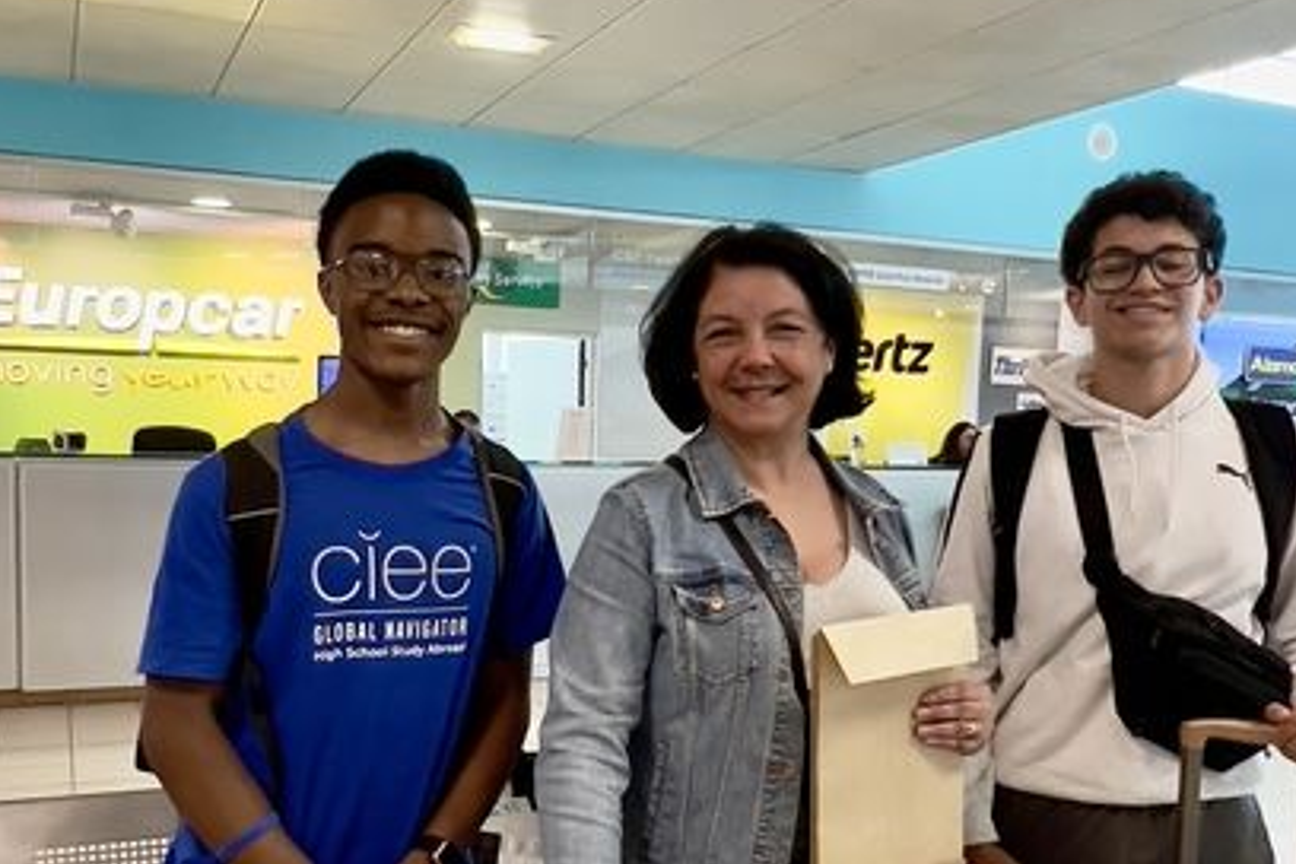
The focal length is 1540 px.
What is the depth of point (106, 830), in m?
2.547
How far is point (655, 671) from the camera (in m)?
1.806
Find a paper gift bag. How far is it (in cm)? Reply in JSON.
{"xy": [881, 763], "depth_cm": 176.5}
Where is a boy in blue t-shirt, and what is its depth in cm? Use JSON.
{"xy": [338, 741], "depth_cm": 176.7}
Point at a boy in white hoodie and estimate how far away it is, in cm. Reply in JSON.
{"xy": [1056, 646], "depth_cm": 210.1}
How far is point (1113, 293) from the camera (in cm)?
208.5
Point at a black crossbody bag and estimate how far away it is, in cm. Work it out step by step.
Pixel: (1167, 636)
Edges: (1062, 427), (1246, 763)
Size in the image = sqrt((1246 - 1062)^2 + (763 - 427)^2) = 383 px
Real size ≈ 50.1 cm
Distance from the camera = focal length * real size / size in the image = 1540 * 50.1 / 383 = 201.4 cm
